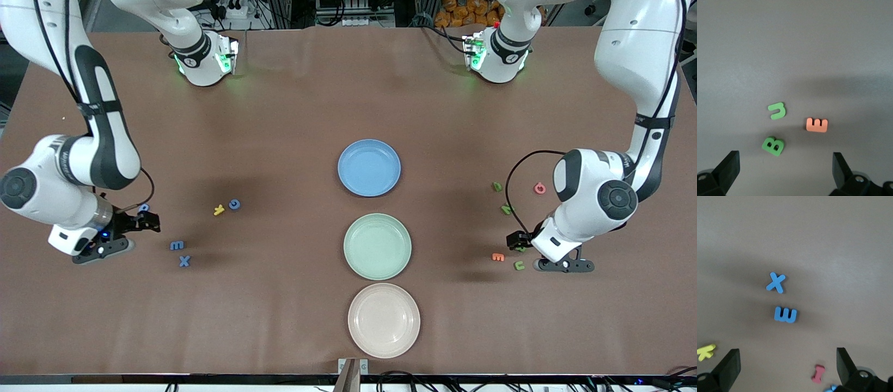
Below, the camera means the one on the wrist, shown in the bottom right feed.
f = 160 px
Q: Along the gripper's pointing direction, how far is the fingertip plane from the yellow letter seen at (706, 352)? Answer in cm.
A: 12.3 cm.
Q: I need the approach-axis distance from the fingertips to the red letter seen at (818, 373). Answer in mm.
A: 119 mm.
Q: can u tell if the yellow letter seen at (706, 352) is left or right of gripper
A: Left.
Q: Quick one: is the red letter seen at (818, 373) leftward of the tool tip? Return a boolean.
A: False
